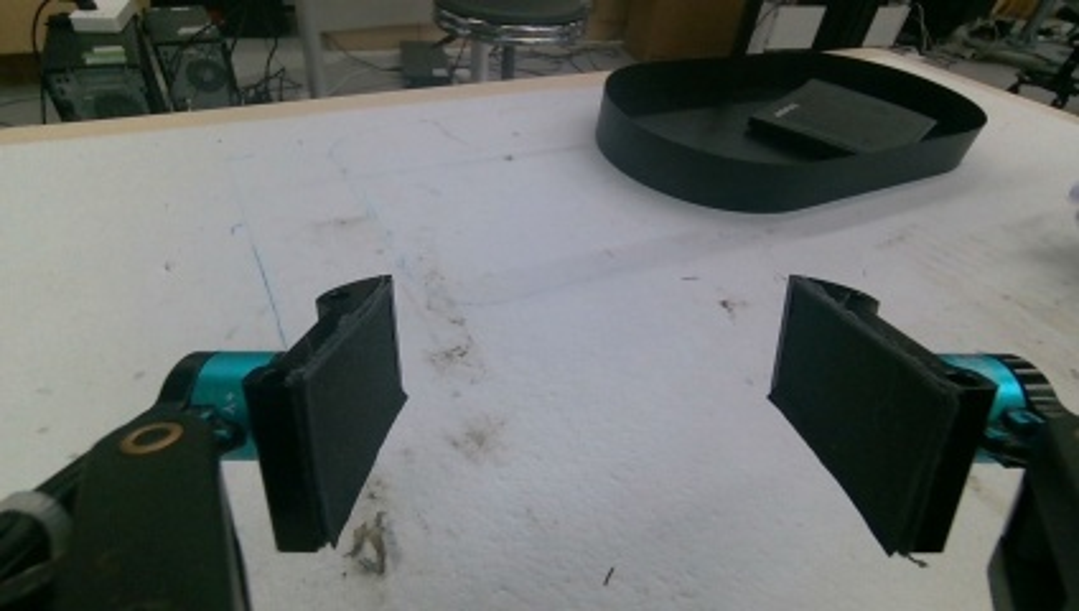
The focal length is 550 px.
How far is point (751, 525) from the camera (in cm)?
15.7
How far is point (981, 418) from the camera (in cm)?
6.7
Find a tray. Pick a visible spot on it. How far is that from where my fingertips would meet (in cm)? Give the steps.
Where the fingertips would meet: pixel (589, 337), depth ≈ 11.2 cm
Tray: pixel (711, 192), depth ≈ 30.1 cm
Ahead = object depth - fingertip depth = 30.1 - 11.2 = 18.9 cm
Right of the fingertips ≈ 8.5 cm
Down from the fingertips ≈ -6.8 cm
Distance = sqrt(ahead^2 + right^2 + down^2) = sqrt(18.9^2 + 8.5^2 + (-6.8)^2) = 21.8 cm
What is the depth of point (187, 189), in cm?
26.8
